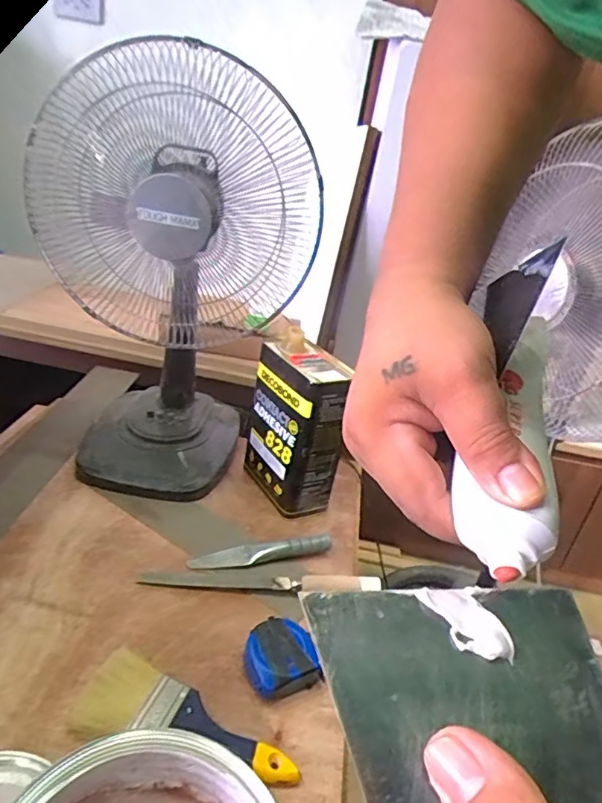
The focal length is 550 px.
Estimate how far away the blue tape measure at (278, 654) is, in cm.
61.1
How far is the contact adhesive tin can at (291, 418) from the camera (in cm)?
87.1
